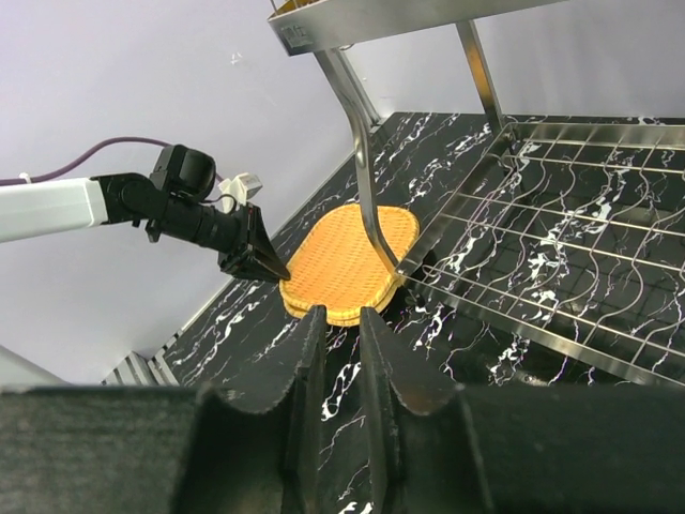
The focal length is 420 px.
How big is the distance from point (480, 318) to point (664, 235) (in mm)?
214

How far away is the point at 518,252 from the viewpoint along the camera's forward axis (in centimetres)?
52.8

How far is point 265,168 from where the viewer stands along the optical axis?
884 millimetres

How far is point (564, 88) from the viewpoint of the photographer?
0.622 m

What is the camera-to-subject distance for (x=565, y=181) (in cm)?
56.5

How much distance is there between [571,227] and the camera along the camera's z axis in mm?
513

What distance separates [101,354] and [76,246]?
0.715ft

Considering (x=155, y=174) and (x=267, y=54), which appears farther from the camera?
(x=267, y=54)

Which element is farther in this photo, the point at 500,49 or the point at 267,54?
the point at 267,54

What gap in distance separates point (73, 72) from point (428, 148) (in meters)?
0.599

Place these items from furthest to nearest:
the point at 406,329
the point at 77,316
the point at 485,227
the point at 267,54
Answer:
the point at 267,54, the point at 77,316, the point at 485,227, the point at 406,329

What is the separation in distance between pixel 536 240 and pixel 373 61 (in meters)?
0.543

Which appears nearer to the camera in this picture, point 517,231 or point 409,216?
point 517,231

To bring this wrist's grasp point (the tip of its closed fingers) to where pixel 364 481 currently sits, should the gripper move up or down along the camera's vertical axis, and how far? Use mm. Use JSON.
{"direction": "down", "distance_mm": 210}

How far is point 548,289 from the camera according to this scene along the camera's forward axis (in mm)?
474

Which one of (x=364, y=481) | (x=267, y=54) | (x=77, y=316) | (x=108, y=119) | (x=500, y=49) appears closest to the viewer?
(x=364, y=481)

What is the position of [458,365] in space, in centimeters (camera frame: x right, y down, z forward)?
(12.5, 11.6, 46.8)

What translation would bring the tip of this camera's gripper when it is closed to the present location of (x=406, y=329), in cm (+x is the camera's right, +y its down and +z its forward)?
(7.8, 6.7, 38.8)

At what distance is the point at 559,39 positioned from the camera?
1.869 ft

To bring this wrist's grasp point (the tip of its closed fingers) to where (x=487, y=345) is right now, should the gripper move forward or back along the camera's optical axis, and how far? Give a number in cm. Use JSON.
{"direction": "forward", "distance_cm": 31.7}

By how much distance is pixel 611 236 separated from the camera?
47.8 cm

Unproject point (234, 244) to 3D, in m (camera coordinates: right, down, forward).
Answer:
(-0.161, -0.024, 0.603)

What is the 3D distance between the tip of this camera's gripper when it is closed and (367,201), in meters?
0.318

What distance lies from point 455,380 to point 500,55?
0.701m

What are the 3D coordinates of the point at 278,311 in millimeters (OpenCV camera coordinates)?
(-111, 81, 685)

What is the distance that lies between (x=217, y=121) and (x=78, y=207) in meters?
0.403

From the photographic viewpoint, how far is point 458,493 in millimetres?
49
